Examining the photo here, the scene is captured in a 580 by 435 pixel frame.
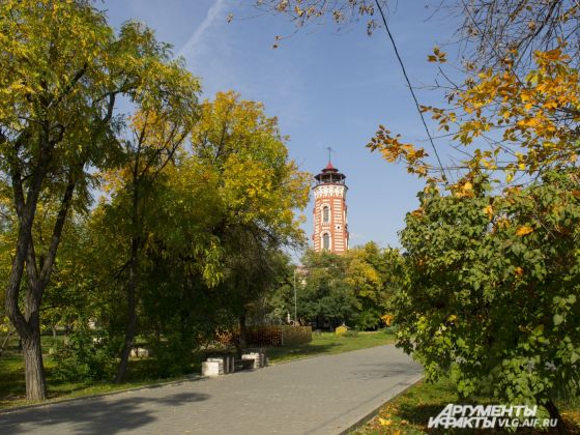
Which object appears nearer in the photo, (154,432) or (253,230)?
(154,432)

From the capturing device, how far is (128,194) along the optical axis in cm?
1597

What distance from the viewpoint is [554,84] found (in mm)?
5217

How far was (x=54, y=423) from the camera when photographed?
920 centimetres

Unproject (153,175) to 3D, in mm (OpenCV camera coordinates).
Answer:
(-3901, -1201, 15853)

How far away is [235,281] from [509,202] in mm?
18022

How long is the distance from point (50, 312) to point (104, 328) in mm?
2430

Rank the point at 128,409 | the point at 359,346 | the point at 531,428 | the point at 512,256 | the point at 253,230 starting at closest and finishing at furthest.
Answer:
the point at 512,256
the point at 531,428
the point at 128,409
the point at 253,230
the point at 359,346

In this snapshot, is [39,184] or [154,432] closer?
[154,432]

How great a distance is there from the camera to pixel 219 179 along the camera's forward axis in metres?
20.3

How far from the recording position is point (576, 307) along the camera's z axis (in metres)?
5.16

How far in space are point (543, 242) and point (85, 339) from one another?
14.5 m

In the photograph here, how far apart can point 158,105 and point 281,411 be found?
26.4 feet

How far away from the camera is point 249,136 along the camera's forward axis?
22257 mm

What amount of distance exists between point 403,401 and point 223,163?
42.6 feet

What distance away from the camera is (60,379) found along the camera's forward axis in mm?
16555

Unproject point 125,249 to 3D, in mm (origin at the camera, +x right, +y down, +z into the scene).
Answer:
(-5299, 1020, 17861)

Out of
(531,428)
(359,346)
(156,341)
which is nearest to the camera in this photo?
(531,428)

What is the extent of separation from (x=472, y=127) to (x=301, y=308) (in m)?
52.6

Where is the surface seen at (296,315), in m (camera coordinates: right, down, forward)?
(0.69, 10.05, 56.94)

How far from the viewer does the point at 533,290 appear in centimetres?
587

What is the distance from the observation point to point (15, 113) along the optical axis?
1120 cm

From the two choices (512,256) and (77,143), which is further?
(77,143)
